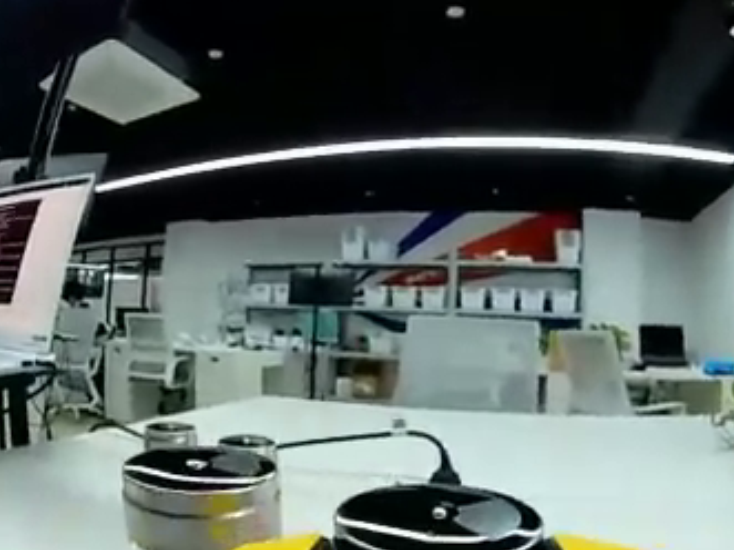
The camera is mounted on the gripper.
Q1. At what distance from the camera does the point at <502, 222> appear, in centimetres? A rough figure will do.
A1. Approximately 517 cm.

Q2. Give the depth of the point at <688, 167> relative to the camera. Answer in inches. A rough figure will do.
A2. It's about 156 in away.

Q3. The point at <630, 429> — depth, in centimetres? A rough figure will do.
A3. About 80 cm from the camera.

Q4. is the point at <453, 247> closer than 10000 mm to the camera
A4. Yes

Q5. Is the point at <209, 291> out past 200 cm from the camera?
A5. Yes

